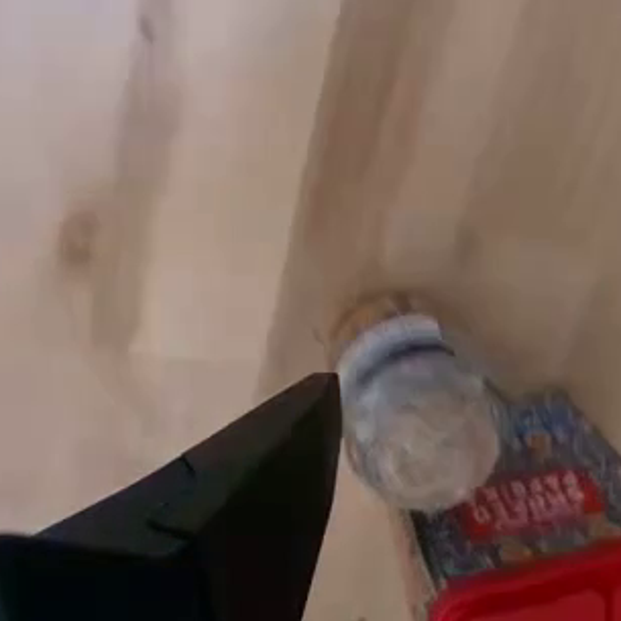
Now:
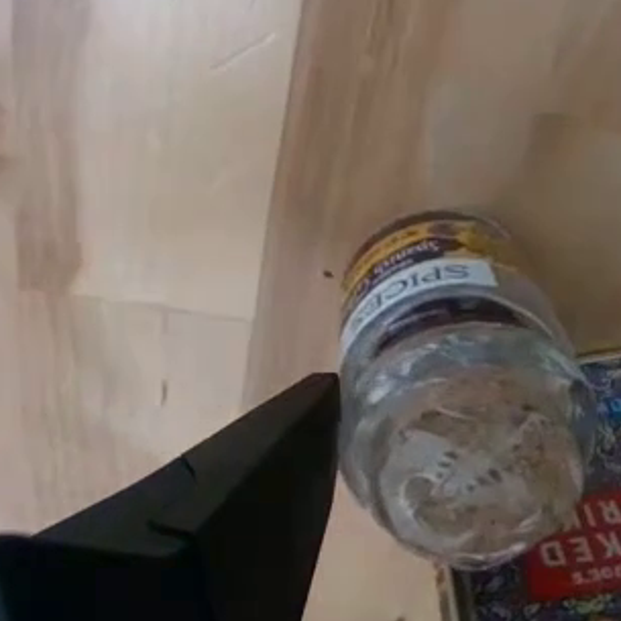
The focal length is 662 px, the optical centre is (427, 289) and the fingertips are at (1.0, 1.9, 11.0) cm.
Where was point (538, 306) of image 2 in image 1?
[467, 355]
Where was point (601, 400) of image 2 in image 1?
[512, 422]
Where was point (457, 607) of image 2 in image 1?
[419, 545]
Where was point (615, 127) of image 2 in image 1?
[509, 231]
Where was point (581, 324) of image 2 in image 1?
[494, 372]
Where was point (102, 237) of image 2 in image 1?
[157, 310]
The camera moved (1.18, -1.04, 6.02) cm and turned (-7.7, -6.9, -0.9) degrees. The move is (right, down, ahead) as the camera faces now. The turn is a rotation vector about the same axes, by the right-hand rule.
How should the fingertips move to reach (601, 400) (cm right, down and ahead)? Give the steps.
In image 1: (512, 422)
Lens distortion: small
Corrected for the turn = (512, 422) rotated by (7.7, 6.9, 0.9) degrees = (591, 335)
Disparity in y = 335 - 400 = -65 px
Pixels from centre = 335 - 289 = 46 px
Depth = (focal length · move down - pixels from centre · move ahead) / disparity = (662 · (-1.04) - 46 · 6.02) / (-65) = (-688.48 - 276.92) / (-65) = -965.4 / (-65) = 14.9 cm
Right of the camera = (x - centre x) · depth / focal length = (601 - 427) · 14.9 / 662 = 3.9 cm
Down from the camera = (y - centre y) · depth / focal length = (400 - 289) · 14.9 / 662 = 2.5 cm
Offset = (right, down, depth) - fingertips = (3.9, 2.5, 14.9) - (1.0, 1.9, 11.0) = (2.9, 0.6, 3.9) cm
Is that point where the fingertips would close? no
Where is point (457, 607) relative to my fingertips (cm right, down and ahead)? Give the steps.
In image 1: (419, 545)
Lens distortion: small
Corrected for the turn = (419, 545) rotated by (7.7, 6.9, 0.9) degrees = (495, 449)
Disparity in y = 449 - 607 = -158 px
Pixels from centre = 449 - 289 = 160 px
Depth = (focal length · move down - pixels from centre · move ahead) / disparity = (662 · (-1.04) - 160 · 6.02) / (-158) = (-688.48 - 963.2) / (-158) = -1651.68 / (-158) = 10.5 cm
Right of the camera = (x - centre x) · depth / focal length = (457 - 427) · 10.5 / 662 = 0.5 cm
Down from the camera = (y - centre y) · depth / focal length = (607 - 289) · 10.5 / 662 = 5.0 cm
Offset = (right, down, depth) - fingertips = (0.5, 5.0, 10.5) - (1.0, 1.9, 11.0) = (-0.5, 3.1, -0.5) cm
Is that point where the fingertips would close? no
